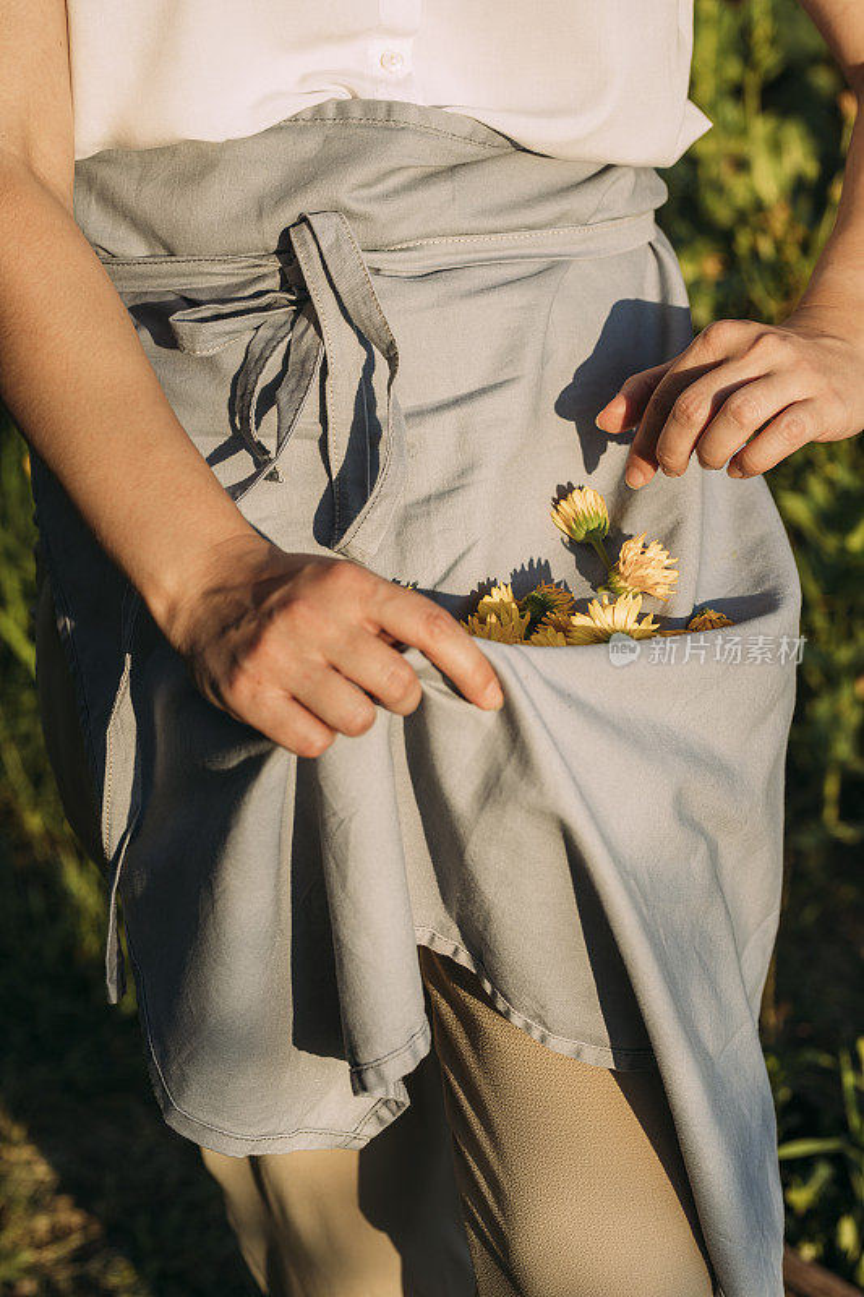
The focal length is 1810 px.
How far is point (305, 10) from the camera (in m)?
0.955
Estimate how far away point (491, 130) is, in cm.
100.4
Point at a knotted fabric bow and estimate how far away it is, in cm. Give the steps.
Position in the image: (305, 354)
Endpoints: (289, 227), (370, 555)
Size in the image = √((370 - 289)² + (555 - 227)²) = 338 px
True size ≈ 18.0 cm
Depth = focal length · true size / size in the image = 1810 · 18.0 / 338 = 96.4 cm
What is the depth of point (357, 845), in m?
0.867
